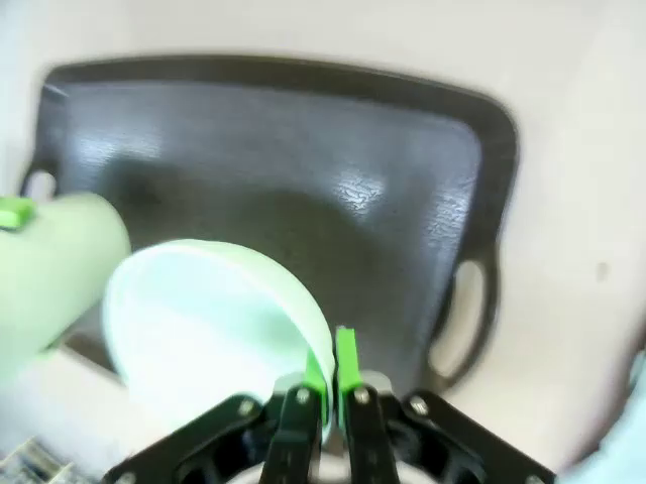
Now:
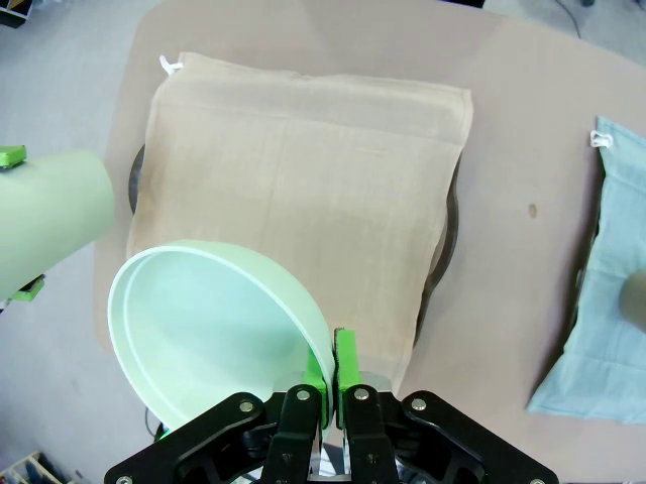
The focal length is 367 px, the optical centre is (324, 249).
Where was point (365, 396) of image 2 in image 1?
on the gripper
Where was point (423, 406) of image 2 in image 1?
on the gripper
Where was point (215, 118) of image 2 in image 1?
[111, 120]
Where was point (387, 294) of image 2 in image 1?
hidden
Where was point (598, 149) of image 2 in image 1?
out of view
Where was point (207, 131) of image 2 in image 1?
[102, 141]
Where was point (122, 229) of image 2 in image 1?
hidden
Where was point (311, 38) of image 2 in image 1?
out of view
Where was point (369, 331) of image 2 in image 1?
hidden
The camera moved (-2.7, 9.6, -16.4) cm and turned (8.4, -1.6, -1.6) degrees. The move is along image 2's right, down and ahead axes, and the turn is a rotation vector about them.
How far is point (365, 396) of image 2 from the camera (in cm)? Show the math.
Match in image 1: it moves with the camera, so can't triangulate
Estimated depth ≈ 10.2 cm
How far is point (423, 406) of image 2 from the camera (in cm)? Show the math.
Match in image 1: it moves with the camera, so can't triangulate
Estimated depth ≈ 9.7 cm
